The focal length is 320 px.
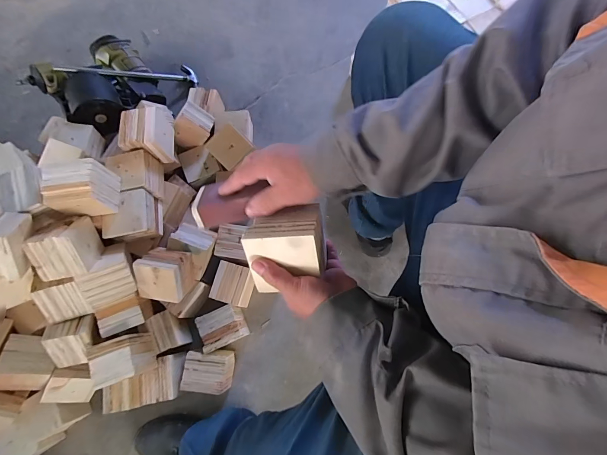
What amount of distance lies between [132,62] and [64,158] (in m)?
0.42

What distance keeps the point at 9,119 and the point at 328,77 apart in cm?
105.8

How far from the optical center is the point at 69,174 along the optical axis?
1.968 feet

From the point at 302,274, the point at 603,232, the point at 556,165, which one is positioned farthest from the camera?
the point at 302,274

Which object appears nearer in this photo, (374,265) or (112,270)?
(112,270)

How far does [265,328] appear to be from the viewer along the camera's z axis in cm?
84.0

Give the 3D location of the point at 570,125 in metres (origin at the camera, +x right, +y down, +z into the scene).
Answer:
(0.170, -0.065, 0.203)

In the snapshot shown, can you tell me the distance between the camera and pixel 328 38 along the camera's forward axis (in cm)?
106.0

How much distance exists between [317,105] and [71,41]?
920mm

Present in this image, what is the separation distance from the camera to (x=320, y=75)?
1.03m

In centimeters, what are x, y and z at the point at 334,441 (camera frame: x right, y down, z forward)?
(3.2, 22.2, 33.0)

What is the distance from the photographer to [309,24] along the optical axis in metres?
1.07

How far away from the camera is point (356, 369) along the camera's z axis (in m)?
0.34

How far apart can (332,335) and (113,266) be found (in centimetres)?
51.5

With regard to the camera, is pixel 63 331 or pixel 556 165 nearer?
pixel 556 165

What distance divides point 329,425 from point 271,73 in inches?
39.59

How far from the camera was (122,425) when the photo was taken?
33.08 inches

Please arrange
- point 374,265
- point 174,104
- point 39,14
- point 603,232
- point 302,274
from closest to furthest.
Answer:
point 603,232 < point 302,274 < point 374,265 < point 174,104 < point 39,14

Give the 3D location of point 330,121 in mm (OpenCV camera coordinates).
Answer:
(83, -332, 999)

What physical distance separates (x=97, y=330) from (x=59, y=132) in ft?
1.70

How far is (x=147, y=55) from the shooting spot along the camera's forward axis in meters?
1.10

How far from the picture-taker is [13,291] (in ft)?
2.01

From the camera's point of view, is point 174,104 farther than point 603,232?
Yes
